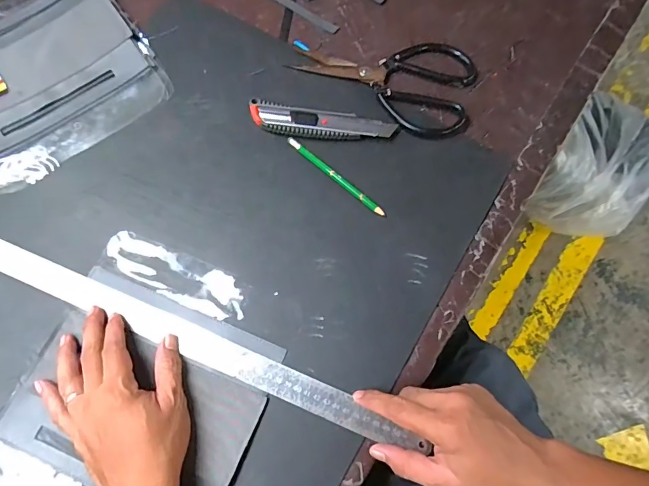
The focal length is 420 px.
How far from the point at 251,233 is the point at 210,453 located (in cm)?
21.3

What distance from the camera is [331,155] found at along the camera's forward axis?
46.5cm

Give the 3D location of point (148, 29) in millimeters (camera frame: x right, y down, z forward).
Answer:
(-220, -267, 520)

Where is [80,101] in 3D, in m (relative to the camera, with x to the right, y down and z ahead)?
(-0.288, -0.168, 0.492)

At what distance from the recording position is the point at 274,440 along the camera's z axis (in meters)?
0.38

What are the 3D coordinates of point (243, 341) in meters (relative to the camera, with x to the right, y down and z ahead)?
(-0.079, 0.097, 0.406)

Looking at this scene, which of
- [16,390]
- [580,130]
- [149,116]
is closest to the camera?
[16,390]

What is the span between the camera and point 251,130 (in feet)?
1.57

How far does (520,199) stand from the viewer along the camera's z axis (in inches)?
18.03

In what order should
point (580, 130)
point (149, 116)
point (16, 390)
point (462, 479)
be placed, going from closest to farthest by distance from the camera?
point (462, 479), point (16, 390), point (149, 116), point (580, 130)

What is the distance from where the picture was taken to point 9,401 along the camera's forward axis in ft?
1.27

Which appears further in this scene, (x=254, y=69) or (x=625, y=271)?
(x=625, y=271)

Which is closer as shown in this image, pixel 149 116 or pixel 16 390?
pixel 16 390

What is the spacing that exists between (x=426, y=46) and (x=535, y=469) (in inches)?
17.88

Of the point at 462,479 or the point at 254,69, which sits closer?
the point at 462,479

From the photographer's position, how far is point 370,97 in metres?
0.49

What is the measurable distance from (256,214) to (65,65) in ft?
0.99

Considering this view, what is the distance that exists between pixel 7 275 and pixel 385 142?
1.386 feet

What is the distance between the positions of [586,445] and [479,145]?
1043 mm

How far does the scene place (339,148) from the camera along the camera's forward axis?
1.530 ft

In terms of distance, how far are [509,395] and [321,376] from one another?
0.24 meters

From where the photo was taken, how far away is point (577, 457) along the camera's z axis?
0.34 m

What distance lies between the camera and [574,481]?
1.067 feet
